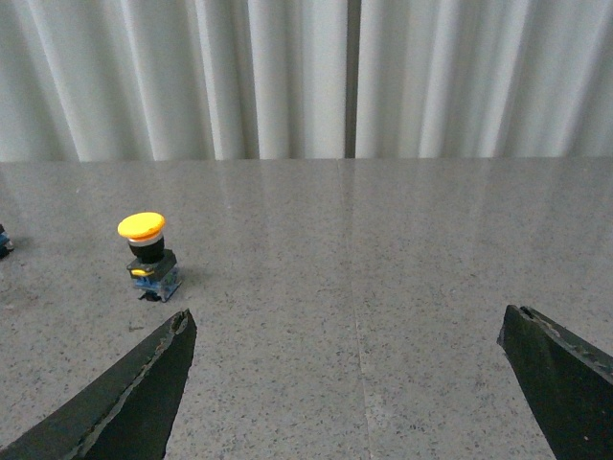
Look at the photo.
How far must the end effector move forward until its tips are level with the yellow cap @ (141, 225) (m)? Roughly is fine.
roughly 0.21 m

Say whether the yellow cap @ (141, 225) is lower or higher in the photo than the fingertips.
higher

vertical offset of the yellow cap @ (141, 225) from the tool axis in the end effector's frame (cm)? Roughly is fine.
down 9 cm

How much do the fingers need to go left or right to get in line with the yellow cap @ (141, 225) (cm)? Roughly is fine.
left 15 cm

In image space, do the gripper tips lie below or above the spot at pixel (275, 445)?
above

